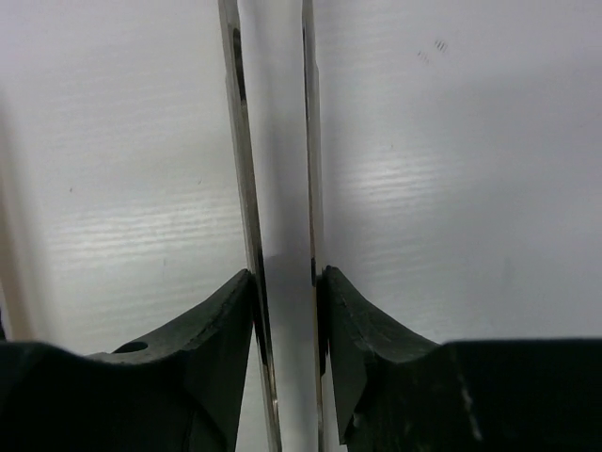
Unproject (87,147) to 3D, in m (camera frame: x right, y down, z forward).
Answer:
(-0.089, -0.034, 0.152)

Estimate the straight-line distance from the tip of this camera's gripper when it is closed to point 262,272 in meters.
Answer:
0.01

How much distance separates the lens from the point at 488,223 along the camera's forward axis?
0.496 feet

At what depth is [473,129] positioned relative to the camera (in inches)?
5.81

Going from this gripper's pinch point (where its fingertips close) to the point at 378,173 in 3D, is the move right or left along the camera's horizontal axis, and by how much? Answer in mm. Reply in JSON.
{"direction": "right", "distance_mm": 36}

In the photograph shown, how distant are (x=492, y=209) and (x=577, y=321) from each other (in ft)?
0.20

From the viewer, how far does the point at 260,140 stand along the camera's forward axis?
0.15 m

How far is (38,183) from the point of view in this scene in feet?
0.51

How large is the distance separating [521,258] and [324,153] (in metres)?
0.09

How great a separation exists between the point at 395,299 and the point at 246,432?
0.09 meters

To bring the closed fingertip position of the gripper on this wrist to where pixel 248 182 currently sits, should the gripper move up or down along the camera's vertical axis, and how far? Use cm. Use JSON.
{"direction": "up", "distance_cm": 3.8}

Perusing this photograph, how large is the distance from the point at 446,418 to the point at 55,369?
0.119ft

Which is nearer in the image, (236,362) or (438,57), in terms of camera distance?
(236,362)

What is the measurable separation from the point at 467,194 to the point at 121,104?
0.14 m

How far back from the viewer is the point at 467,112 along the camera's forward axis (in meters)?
0.15

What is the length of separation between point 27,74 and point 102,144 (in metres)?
0.04

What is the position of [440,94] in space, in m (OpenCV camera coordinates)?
(0.055, -0.053, 0.147)

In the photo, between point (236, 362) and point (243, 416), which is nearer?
point (236, 362)

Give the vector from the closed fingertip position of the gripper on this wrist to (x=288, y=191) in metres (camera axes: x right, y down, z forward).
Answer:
(-0.001, -0.034, 0.003)

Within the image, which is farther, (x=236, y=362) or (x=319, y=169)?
(x=319, y=169)

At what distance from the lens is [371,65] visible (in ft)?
0.48

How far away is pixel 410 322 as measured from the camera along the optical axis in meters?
0.16

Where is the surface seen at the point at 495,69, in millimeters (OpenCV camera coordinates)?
(76, -63, 145)

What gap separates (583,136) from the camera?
0.482ft

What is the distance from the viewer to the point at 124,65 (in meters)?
0.15
